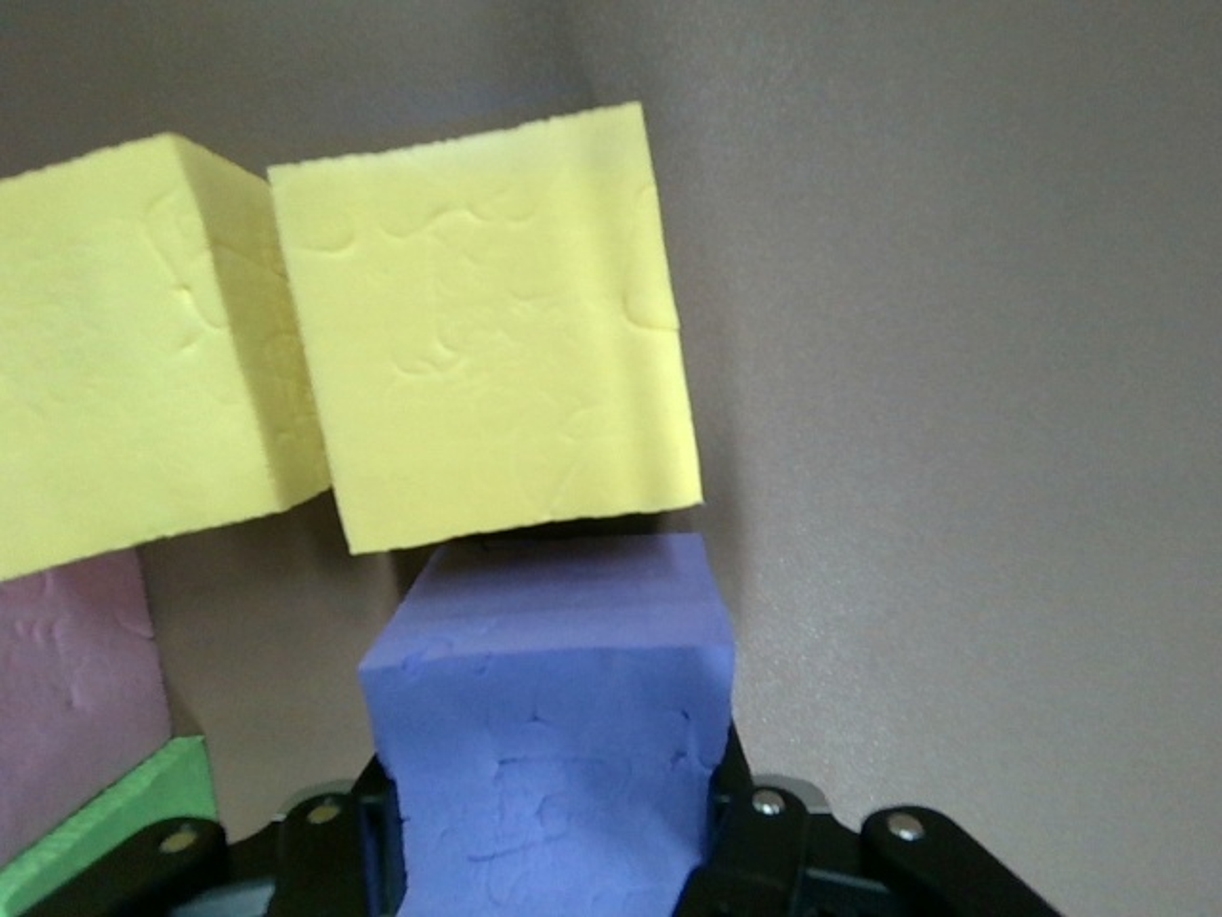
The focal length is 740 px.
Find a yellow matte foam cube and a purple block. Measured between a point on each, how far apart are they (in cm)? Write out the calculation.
Yellow matte foam cube: at (482, 277), depth ≈ 11.8 cm
Purple block: at (545, 679), depth ≈ 11.7 cm
Difference across the image ≈ 6.4 cm
Depth difference = 11.8 - 11.7 = 0.1 cm
Total distance = √(difference across the image² + depth difference²) = √(6.4² + 0.1²) = 6.4 cm
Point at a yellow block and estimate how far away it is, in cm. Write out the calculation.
Position in the image: (159, 419)
Edges: (86, 158), (166, 533)
Span in the image = √((166 - 86)² + (533 - 158)²) = 383 px
True span ≈ 6.1 cm
Depth = focal length × true span / span in the image = 740 × 6.1 / 383 = 11.8 cm
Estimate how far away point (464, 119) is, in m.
0.172
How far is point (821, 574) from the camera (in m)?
0.182
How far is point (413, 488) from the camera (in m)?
0.122
